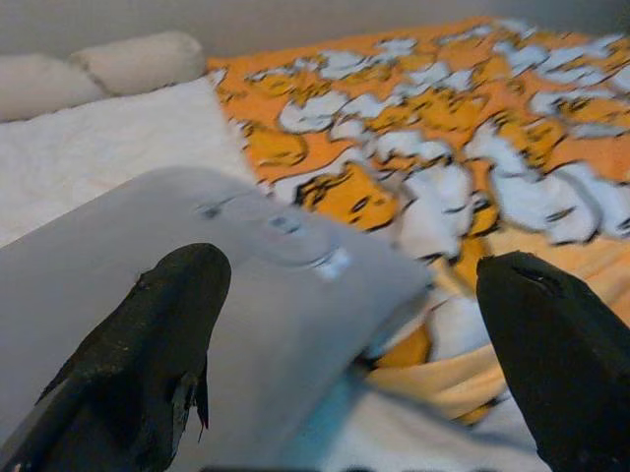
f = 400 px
| depth diff the spot at pixel (307, 164) - the spot at pixel (184, 379) | 47.8 cm |
| the spot at pixel (439, 118) camera range | 63.8 cm |
| measured distance the spot at pixel (439, 118) to the spot at pixel (139, 113) | 58.6 cm |
| the spot at pixel (139, 113) depth (from camera) | 82.0 cm |
| viewer distance to the spot at pixel (274, 175) | 54.5 cm |
